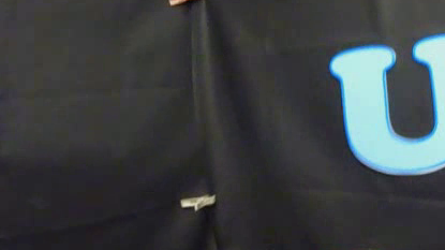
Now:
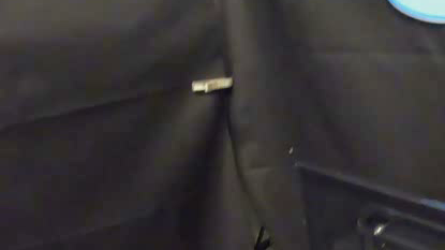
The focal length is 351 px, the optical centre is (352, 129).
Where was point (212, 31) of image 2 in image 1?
[196, 155]
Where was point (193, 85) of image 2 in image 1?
[182, 202]
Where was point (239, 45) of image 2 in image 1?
[221, 169]
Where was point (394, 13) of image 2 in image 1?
[356, 162]
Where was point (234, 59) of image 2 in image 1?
[216, 180]
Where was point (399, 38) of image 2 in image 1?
[360, 180]
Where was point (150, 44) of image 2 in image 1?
[143, 166]
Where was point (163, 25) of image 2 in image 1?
[153, 148]
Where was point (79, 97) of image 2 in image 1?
[84, 212]
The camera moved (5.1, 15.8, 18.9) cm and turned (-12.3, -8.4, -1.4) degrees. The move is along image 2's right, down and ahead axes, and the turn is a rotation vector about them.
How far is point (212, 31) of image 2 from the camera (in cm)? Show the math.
In image 1: (196, 155)
Lens distortion: too large to triangulate
Depth ~ 88.3 cm
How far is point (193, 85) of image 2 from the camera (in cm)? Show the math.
In image 1: (182, 202)
Lens distortion: too large to triangulate
Depth ~ 87.2 cm
